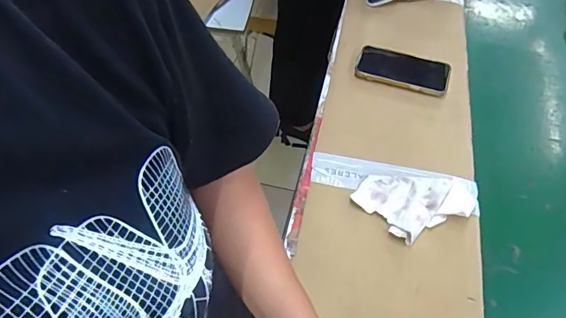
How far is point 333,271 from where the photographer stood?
585 millimetres

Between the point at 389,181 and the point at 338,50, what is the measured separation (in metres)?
0.299

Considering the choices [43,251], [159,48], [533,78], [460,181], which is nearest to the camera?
[43,251]

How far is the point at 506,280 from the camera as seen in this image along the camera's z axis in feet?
2.024

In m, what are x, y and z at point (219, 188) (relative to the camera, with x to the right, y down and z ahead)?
(-0.058, 0.027, 0.403)

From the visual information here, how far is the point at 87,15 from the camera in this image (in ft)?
0.694

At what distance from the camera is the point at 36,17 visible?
19.6cm

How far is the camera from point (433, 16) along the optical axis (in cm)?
90.6

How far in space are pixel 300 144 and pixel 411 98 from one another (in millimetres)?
862

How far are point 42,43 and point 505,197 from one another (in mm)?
690

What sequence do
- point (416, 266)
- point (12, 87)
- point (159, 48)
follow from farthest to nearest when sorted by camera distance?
point (416, 266) → point (159, 48) → point (12, 87)

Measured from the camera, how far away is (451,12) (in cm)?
91.6

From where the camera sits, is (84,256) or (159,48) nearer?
(84,256)

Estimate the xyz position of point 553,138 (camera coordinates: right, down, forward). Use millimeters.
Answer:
(464, -34, 762)

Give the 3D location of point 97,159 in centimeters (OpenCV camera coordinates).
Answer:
(-9.3, 0.0, 22.3)

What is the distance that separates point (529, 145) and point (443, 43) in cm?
24.5

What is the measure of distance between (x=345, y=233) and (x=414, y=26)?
49.4 cm

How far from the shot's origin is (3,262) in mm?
198

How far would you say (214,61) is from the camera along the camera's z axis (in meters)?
0.325

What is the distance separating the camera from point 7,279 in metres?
0.201

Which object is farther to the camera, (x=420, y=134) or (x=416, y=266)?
(x=420, y=134)

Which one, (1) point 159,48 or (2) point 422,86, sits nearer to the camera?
(1) point 159,48

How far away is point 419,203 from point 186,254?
0.444 metres
